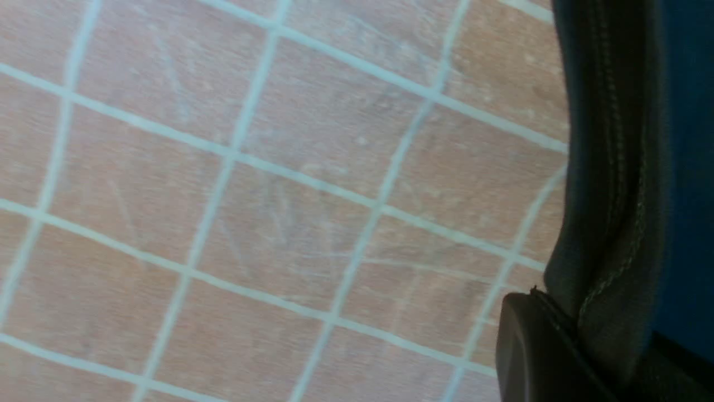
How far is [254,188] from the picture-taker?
6.10 inches

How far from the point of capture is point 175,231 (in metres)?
0.15

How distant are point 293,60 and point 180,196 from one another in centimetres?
5.3

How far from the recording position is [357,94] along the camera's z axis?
6.03 inches

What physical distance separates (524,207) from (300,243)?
73 mm

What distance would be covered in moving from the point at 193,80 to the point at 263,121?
2.3 cm

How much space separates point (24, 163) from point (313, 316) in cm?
9.7

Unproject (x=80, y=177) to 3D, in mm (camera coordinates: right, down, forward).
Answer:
(-82, -9, 150)

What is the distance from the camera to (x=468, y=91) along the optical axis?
15.6cm

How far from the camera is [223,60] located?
0.15 metres

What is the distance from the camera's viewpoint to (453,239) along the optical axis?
0.16m

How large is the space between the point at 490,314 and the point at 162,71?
0.419 ft

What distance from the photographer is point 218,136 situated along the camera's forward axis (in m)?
0.15

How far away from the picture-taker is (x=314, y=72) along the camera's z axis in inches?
5.95

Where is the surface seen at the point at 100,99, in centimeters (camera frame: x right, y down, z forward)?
(-7.5, -3.1, 14.7)

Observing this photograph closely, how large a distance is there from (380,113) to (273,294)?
0.07m

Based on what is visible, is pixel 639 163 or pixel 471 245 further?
pixel 471 245

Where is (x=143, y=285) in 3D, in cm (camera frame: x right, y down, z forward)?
(-6.7, 2.4, 15.7)

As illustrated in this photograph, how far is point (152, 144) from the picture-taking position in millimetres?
150
